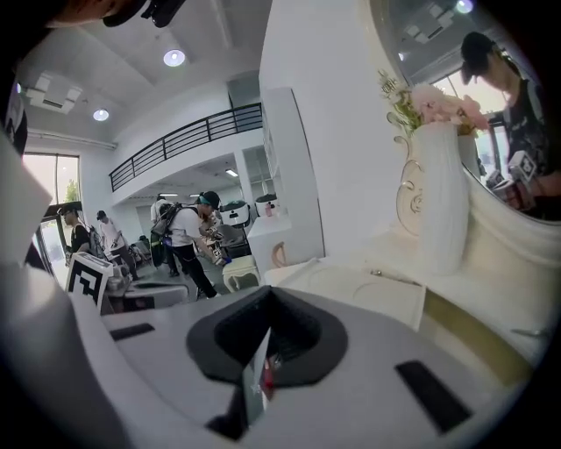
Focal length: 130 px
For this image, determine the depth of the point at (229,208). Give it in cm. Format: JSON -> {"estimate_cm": 240.7}
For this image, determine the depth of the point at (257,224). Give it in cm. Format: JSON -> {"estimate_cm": 141.8}
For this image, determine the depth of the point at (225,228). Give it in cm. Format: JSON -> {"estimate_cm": 195.1}
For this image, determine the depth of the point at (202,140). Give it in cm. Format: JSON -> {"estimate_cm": 302.6}
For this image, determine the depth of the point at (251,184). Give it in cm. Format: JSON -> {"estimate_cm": 330.1}
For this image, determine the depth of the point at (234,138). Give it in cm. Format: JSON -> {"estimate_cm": 305.9}
